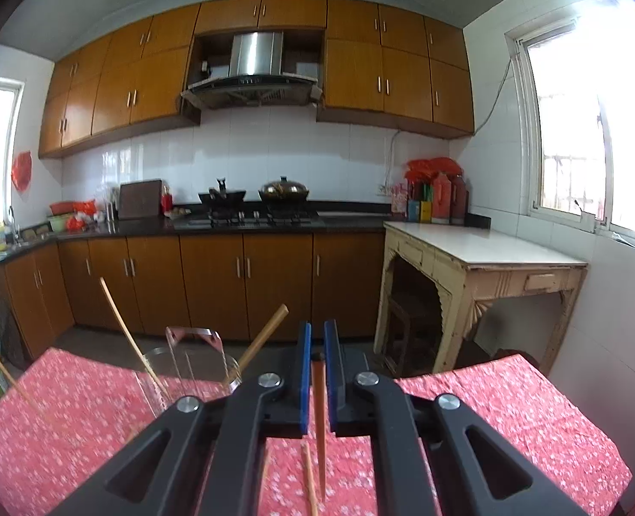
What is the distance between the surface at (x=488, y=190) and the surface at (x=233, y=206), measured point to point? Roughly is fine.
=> 1.7 meters
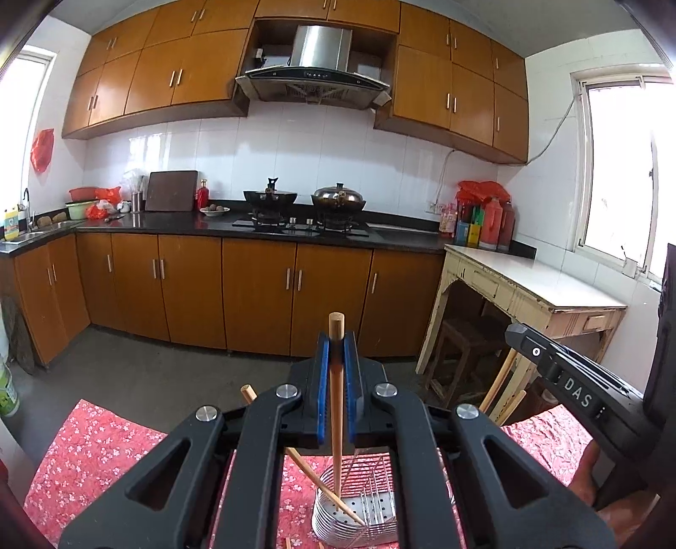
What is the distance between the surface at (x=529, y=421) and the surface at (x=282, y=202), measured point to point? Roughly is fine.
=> 1.4 meters
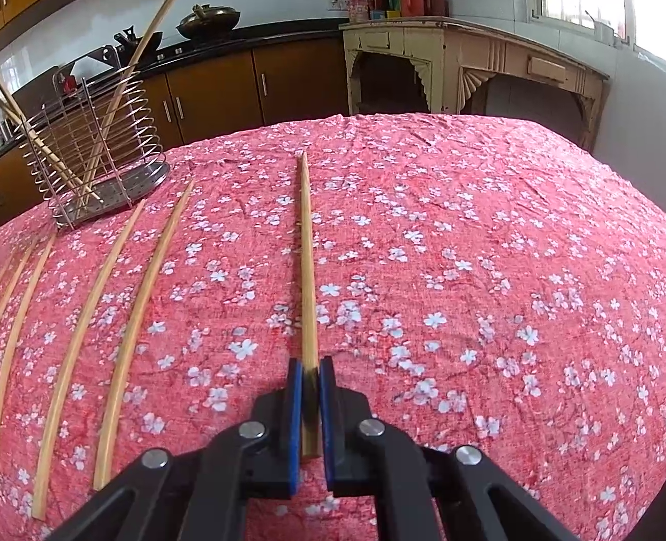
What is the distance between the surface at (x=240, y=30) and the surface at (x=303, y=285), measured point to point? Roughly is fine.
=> 1.9 meters
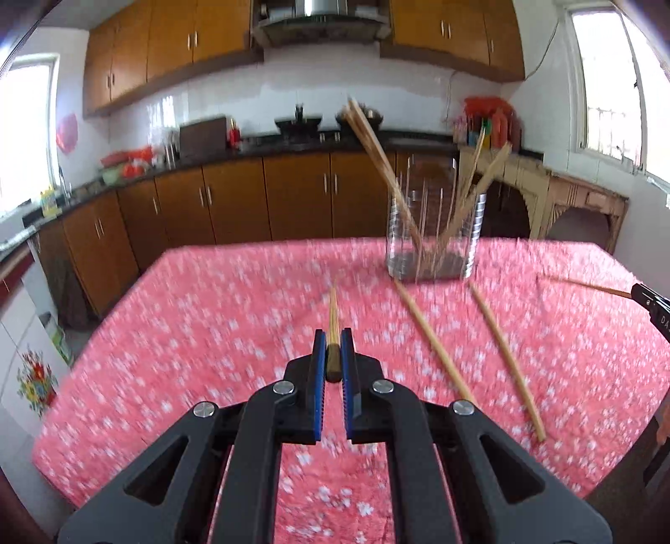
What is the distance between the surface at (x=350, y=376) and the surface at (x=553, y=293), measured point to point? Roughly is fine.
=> 0.4 meters
